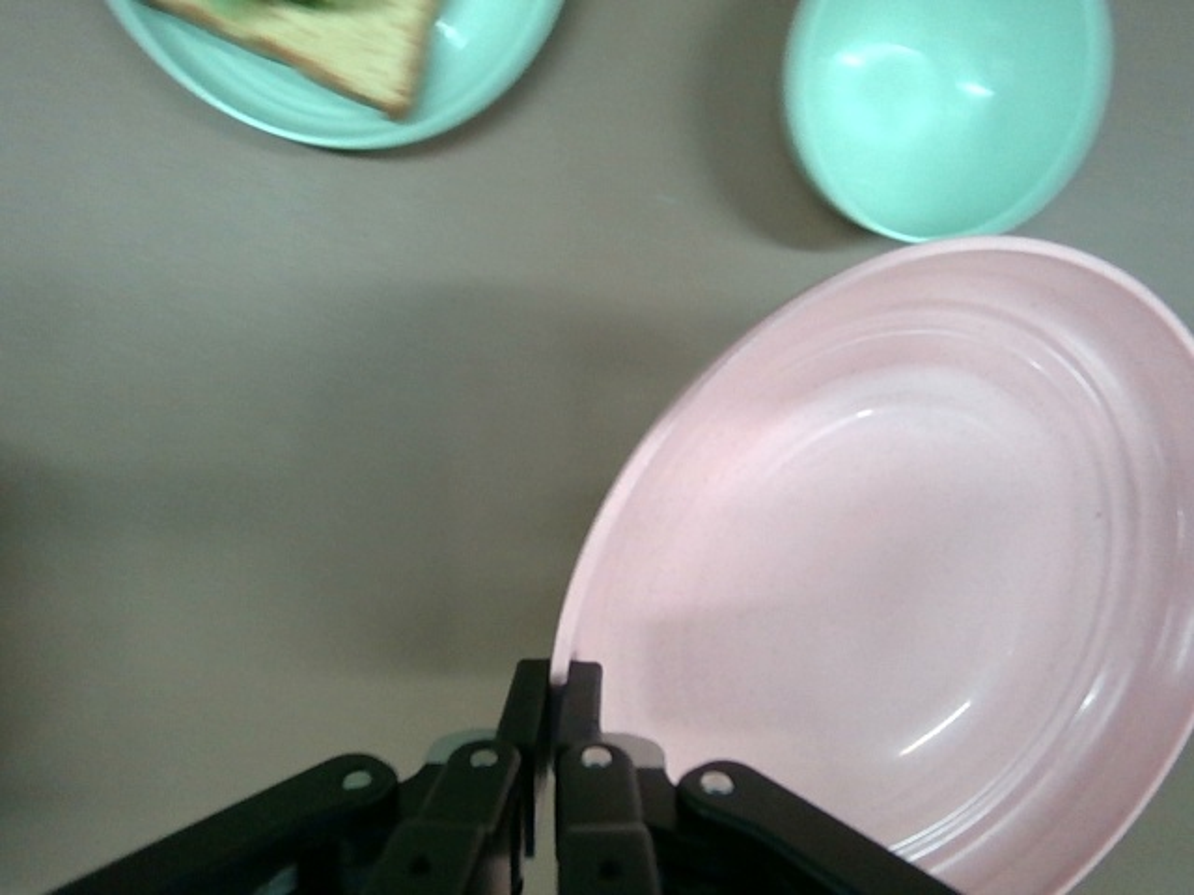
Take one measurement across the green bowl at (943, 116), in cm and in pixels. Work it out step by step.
Actual size ≈ 13.7 cm
Edges: (786, 121), (1099, 121)
Apparent size = 1099 − 786 = 313 px
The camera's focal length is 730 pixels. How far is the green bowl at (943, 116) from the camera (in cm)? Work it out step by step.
Depth = focal length × actual size ÷ apparent size = 730 × 13.7 ÷ 313 = 32.0 cm
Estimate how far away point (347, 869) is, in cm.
10.9
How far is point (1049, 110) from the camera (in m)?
0.321
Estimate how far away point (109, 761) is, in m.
0.397
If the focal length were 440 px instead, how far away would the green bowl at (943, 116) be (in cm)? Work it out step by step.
Depth = focal length × actual size ÷ apparent size = 440 × 13.7 ÷ 313 = 19.3 cm
